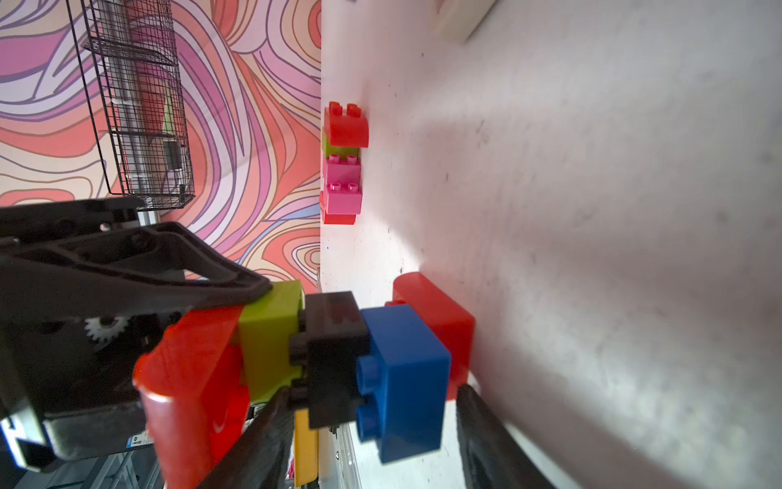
The camera sees the lime green brick at [270, 316] at a depth of ten centimetres.
The camera depth at the blue brick at [403, 371] is seven centimetres.
